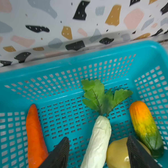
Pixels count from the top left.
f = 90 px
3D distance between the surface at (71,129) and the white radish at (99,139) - 3.2 inches
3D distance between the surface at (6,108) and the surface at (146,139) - 11.4 inches
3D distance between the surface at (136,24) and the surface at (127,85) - 6.8 inches
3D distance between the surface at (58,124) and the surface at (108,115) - 5.0 inches
